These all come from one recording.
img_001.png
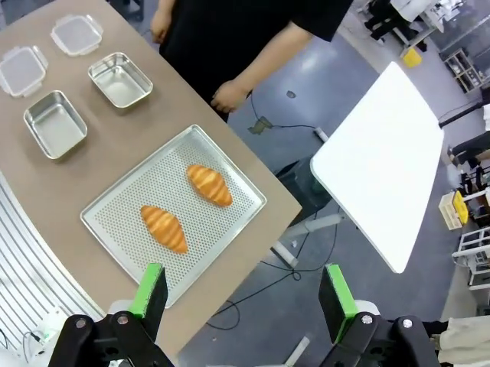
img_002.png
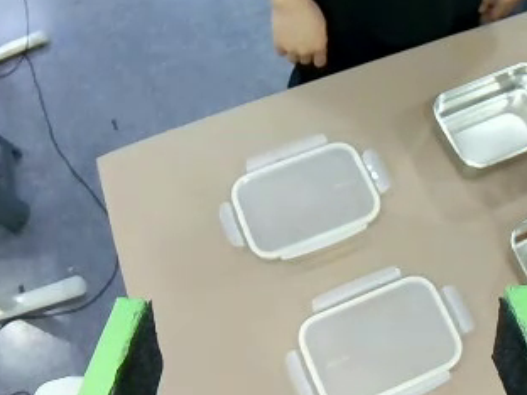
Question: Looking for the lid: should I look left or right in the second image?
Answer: Right.

